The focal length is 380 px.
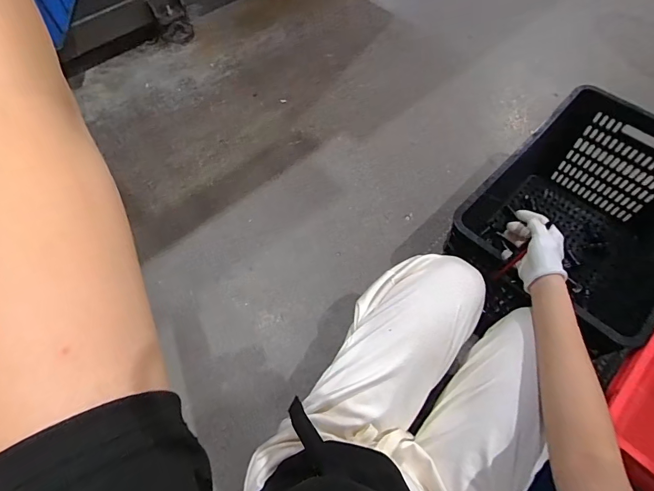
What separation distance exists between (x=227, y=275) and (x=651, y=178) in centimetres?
115.8

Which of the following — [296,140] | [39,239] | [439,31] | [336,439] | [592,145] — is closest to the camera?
[39,239]

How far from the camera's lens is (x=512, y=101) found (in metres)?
1.501

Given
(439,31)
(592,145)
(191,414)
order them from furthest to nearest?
1. (439,31)
2. (592,145)
3. (191,414)

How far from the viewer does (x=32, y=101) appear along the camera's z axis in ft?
0.483

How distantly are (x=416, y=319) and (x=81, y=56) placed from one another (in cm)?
157.2

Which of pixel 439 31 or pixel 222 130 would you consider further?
pixel 439 31

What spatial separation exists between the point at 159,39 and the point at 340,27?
71.6cm

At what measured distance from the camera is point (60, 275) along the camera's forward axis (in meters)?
0.136

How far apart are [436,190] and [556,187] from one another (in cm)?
38.1

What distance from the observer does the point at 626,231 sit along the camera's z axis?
109.1 cm

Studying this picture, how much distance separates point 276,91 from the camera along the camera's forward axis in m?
1.388

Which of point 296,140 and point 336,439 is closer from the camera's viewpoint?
point 336,439

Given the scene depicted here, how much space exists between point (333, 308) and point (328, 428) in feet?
1.503

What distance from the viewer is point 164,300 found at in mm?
982

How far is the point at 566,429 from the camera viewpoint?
1.367 feet

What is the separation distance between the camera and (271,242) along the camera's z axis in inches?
42.33

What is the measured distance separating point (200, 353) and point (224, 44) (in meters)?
1.224

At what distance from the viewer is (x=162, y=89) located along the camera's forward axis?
140.7 cm

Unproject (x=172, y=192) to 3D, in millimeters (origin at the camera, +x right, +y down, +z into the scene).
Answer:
(-470, -160, 1167)

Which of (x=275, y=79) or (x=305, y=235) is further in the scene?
(x=275, y=79)

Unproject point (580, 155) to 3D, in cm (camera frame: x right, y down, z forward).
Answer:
(72.3, -25.6, 107.2)

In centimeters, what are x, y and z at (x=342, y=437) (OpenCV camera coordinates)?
(2.2, 26.7, 52.9)
